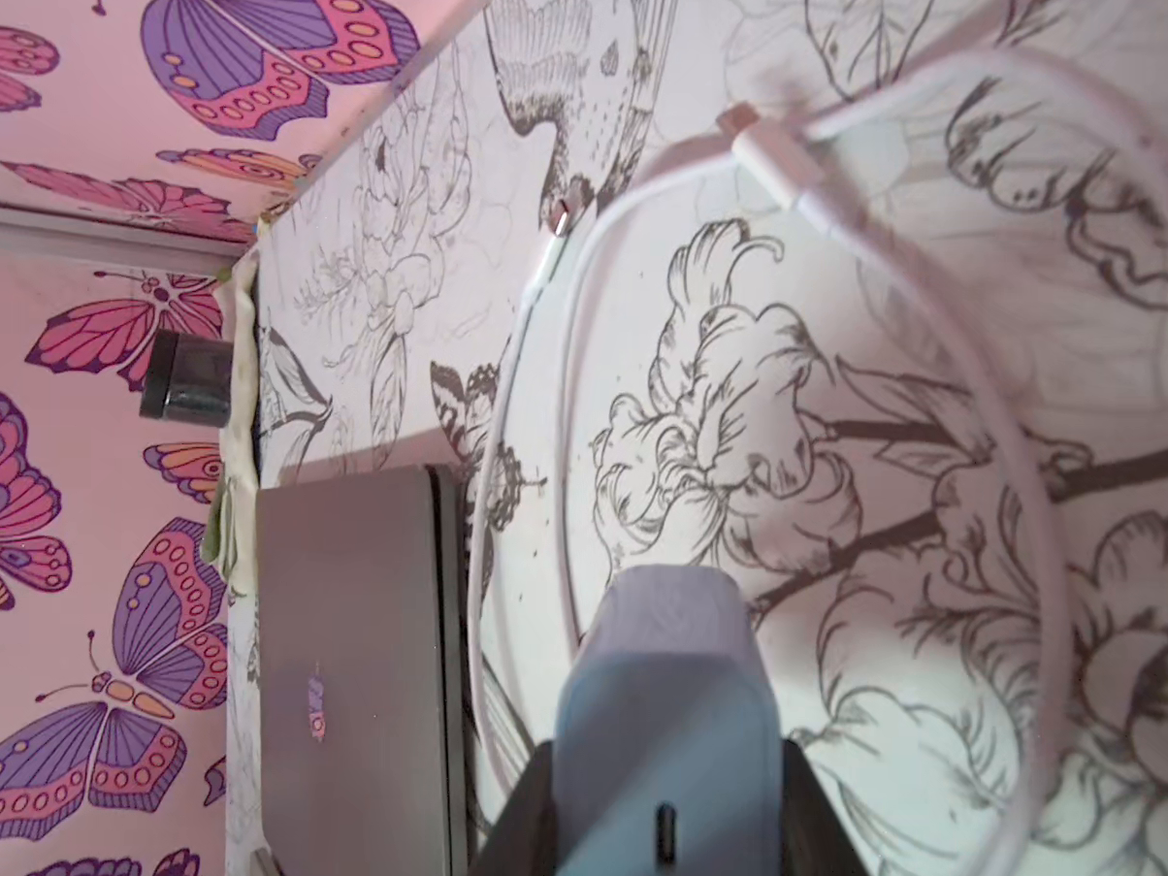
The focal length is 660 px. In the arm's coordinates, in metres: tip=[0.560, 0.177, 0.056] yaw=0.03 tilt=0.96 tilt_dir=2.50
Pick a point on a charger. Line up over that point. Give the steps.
Charger: pixel (668, 726)
Going straight down, the gripper lands at: (836, 709)
Error right in the image ≈ 0.012 m (measured parallel to the ground, though from here the point appears left of the landing spot)
Error up in the image ≈ 0.013 m (measured parallel to the ground, though from here the point appears below the landing spot)
Image right, in the arm's axes = (cos(yaw), sin(yaw)) = (cos(0.03), sin(0.03)) = (1.000, 0.030)
Image up, in the arm's axes = (-sin(yaw), cos(yaw)) = (-0.030, 1.000)
Move = error right × image right + error up × image up = 0.012 × (1.000, 0.030) + 0.013 × (-0.030, 1.000) = (0.012, 0.013) m
New position = tip + move = (0.560, 0.177) + (0.012, 0.013) = (0.572, 0.190) m
Distance to move = √(0.012² + 0.013²) = 0.018 m
Lined up to begin with (within 0.02 m)? 0.018 < 0.02, so yes
